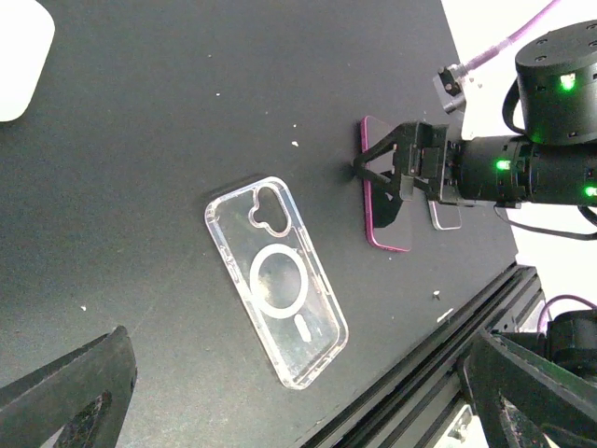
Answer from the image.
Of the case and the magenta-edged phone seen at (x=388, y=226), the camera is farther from the magenta-edged phone.
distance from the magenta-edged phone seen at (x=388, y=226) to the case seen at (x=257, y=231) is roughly 17.2 cm
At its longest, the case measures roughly 15.4 cm.
